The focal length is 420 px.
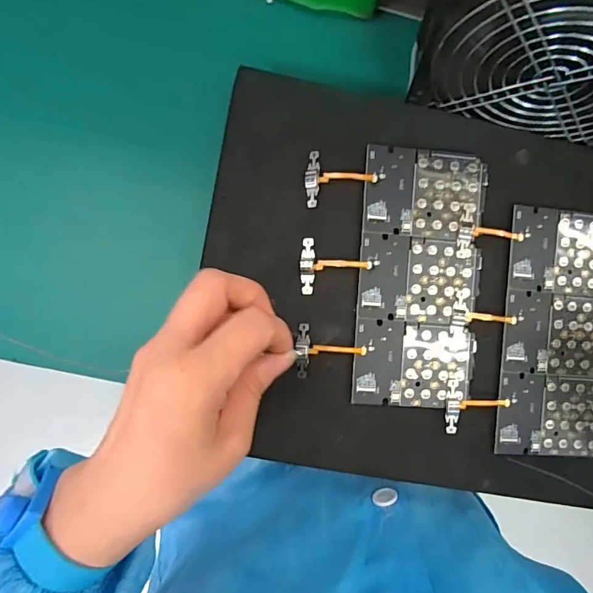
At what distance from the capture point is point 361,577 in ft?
0.773

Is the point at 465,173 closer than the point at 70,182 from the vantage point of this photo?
Yes

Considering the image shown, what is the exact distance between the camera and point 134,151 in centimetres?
59.3

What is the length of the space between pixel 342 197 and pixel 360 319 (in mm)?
79

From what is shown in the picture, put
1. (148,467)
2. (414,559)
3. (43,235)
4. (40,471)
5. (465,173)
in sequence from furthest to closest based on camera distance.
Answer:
(43,235)
(465,173)
(414,559)
(40,471)
(148,467)

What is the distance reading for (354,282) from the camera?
0.277 metres

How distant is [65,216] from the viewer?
582 millimetres

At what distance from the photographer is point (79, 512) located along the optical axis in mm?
198

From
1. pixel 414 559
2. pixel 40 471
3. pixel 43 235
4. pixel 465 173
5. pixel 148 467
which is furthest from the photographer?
pixel 43 235

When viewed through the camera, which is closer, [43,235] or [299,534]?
[299,534]

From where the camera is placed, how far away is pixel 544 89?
249 millimetres

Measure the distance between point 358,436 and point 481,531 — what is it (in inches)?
4.83

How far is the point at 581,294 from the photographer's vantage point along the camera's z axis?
10.70 inches

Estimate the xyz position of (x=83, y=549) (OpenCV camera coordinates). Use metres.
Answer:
(-0.096, 0.116, 0.193)

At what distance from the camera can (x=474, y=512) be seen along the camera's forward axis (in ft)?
1.016

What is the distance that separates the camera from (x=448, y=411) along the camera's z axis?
265mm

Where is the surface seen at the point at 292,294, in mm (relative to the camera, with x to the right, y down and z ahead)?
(-1, 0, 279)

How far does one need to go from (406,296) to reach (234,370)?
0.434 ft

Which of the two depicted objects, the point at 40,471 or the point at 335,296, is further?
the point at 335,296

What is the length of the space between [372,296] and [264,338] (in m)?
0.098

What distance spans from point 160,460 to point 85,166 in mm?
495

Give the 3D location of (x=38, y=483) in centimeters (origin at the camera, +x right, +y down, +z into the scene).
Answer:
(-12.5, 9.3, 21.5)

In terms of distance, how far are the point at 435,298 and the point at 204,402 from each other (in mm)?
164
